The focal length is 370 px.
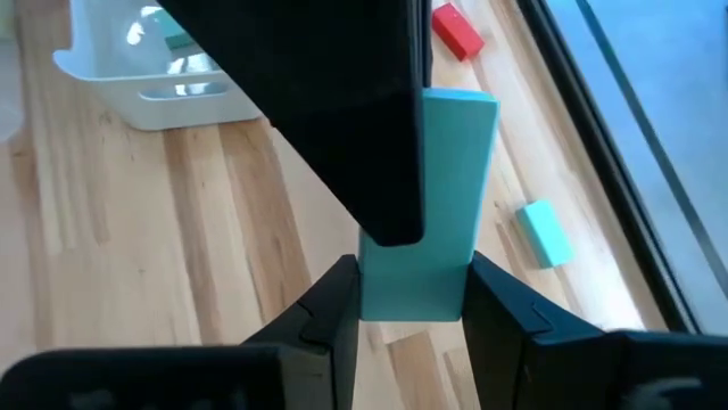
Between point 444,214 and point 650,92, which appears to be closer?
point 444,214

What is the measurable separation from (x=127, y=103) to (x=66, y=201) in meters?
0.093

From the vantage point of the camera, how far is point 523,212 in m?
0.349

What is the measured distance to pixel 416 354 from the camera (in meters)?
0.302

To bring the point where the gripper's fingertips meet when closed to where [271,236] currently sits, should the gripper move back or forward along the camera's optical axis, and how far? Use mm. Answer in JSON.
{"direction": "forward", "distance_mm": 194}

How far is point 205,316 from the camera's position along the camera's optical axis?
0.906 ft

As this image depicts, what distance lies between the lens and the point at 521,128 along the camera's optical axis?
39.1 cm

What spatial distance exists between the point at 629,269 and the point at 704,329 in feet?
0.271

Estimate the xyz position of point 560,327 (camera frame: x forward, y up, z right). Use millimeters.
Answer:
(63, -21, 33)

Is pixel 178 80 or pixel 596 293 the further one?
pixel 596 293

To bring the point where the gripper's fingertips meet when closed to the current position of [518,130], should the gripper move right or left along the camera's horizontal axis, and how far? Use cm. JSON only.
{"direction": "right", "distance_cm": 14.5}

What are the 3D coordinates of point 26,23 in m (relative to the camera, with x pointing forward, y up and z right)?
(0.308, 0.152, -0.290)

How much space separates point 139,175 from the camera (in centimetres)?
29.4

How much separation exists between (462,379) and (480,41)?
0.335 metres

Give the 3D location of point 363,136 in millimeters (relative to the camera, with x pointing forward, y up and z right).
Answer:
(68, 13, -1)

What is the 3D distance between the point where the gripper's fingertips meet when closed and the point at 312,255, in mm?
207

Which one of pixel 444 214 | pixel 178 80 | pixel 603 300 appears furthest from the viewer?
pixel 603 300

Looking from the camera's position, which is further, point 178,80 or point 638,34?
point 638,34

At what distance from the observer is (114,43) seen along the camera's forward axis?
314 mm

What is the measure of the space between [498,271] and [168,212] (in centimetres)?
27.8

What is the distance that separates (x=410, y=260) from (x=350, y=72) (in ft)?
0.162

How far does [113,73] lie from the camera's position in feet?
1.011

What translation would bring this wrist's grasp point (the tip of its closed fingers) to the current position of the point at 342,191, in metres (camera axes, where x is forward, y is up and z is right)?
(-0.031, 0.021, -0.016)

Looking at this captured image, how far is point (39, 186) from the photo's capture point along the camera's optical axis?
0.905ft

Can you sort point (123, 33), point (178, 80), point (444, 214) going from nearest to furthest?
point (444, 214) → point (178, 80) → point (123, 33)

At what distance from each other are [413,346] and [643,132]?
182.9cm

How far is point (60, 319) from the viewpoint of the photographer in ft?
0.836
